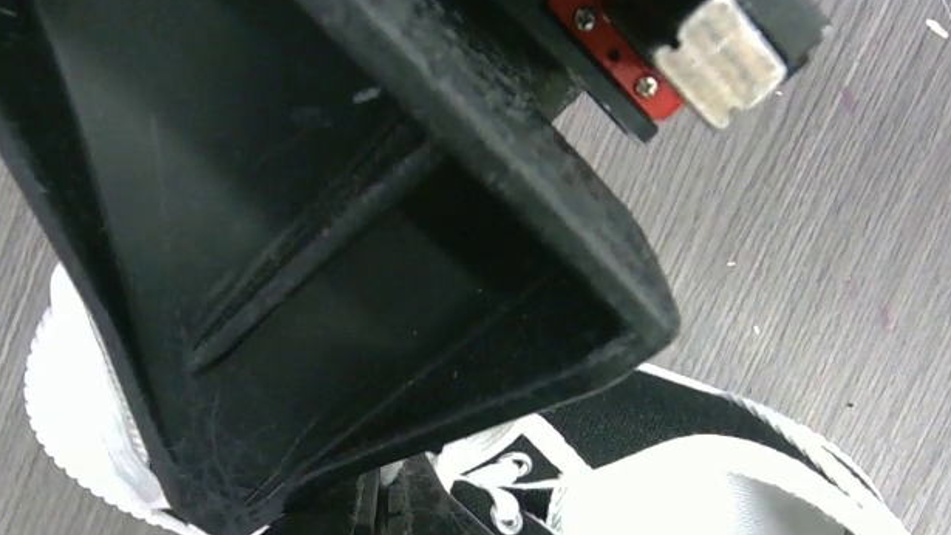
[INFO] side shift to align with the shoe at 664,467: right by 0.065 m
